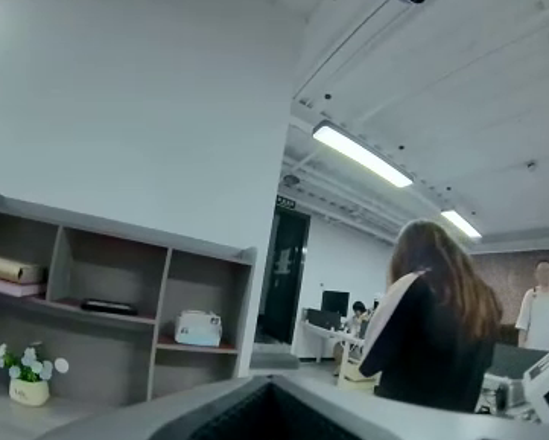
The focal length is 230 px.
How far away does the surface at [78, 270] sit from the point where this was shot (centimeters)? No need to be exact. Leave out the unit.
54
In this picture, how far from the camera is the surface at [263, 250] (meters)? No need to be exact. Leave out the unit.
0.83
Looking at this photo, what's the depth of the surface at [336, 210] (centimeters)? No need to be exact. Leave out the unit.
402
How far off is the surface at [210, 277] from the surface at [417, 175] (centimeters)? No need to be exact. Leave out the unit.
301
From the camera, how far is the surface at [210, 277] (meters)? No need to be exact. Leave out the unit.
0.72
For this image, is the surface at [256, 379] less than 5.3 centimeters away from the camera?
No.
